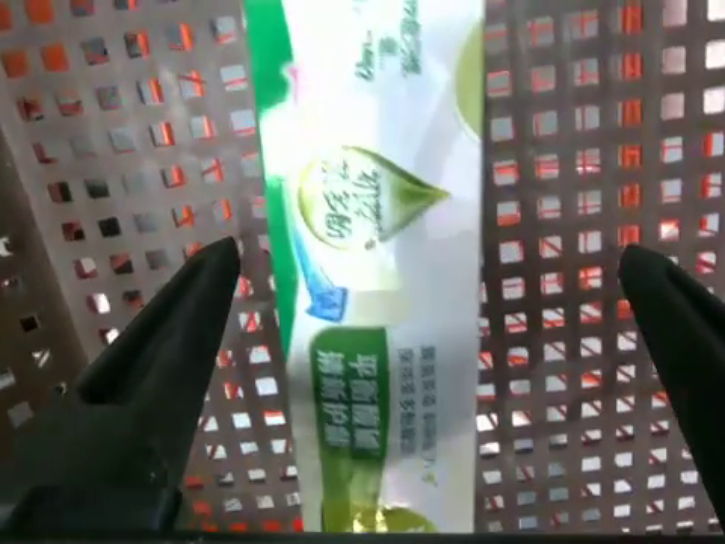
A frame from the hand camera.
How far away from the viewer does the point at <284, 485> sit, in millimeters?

186 millimeters

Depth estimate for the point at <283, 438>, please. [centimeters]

17.8 centimeters

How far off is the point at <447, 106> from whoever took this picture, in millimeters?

101 millimeters

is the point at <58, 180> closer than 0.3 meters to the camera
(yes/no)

Yes

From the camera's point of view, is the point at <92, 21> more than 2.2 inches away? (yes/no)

Yes

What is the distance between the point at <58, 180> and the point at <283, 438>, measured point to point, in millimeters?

109 millimeters

